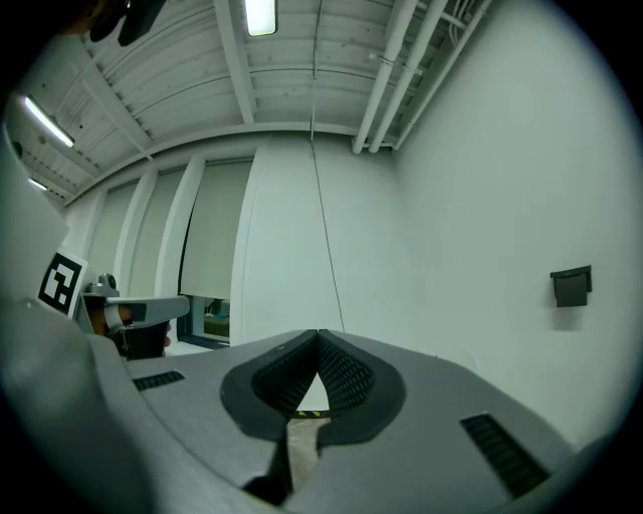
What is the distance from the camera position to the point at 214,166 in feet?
5.336

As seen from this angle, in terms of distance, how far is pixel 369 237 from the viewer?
4.313ft

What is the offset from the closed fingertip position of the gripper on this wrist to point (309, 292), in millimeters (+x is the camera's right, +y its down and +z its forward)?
(-84, 239, 1057)

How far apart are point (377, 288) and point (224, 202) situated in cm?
183.1

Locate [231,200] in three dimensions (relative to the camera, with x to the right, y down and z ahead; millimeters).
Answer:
(-1020, -626, 1521)

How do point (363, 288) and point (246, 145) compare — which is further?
point (246, 145)

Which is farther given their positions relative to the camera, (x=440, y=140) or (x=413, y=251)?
(x=413, y=251)

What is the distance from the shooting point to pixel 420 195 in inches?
46.69

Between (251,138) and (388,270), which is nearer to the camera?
(388,270)

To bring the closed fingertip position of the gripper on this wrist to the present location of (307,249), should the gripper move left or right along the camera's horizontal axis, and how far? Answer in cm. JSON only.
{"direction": "left", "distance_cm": 10.6}

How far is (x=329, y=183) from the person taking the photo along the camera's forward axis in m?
1.422

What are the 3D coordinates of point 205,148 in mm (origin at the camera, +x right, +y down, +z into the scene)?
(-1528, -1415, 1455)

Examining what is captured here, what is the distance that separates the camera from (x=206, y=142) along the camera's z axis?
4.864 ft

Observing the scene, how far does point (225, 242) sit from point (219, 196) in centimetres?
61.6

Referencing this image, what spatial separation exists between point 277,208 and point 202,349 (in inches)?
61.45

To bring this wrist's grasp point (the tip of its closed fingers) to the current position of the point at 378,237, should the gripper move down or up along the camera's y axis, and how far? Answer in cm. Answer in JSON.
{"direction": "up", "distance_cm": 21.6}

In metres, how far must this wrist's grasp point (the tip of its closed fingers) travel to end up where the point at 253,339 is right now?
1.223

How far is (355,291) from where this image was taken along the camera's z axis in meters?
1.193

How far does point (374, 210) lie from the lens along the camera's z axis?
1.388 meters

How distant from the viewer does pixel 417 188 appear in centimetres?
121.5

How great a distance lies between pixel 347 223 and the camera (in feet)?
4.363

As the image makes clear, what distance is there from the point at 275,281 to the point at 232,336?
22.61 inches

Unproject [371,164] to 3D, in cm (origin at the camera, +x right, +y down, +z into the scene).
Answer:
(56.8, -104.7, 154.2)

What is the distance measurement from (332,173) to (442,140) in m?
1.050

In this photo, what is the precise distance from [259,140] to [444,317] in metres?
2.562
